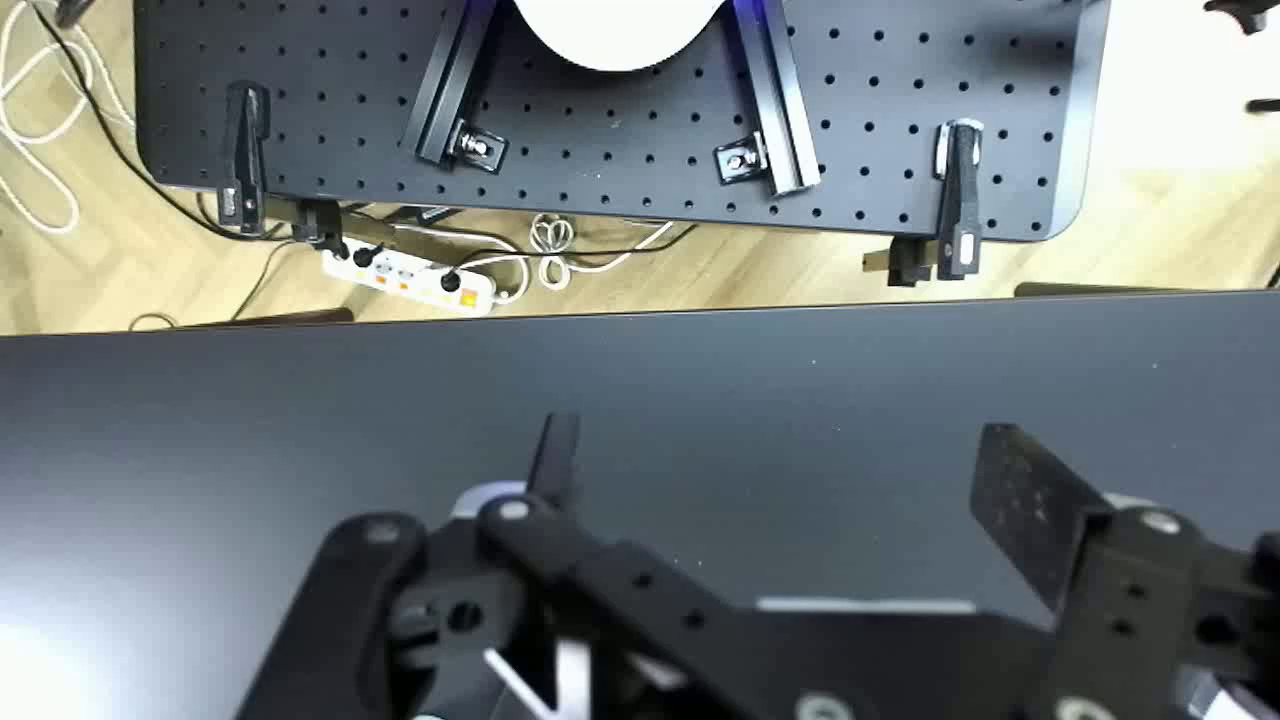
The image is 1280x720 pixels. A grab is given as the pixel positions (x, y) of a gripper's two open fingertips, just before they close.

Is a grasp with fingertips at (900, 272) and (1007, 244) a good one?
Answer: Yes

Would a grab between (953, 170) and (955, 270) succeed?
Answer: No

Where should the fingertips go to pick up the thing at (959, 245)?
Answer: [[925, 200], [984, 200]]

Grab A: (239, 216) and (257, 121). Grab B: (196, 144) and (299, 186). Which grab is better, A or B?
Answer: B

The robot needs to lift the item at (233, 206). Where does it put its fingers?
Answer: [[217, 160], [275, 158]]

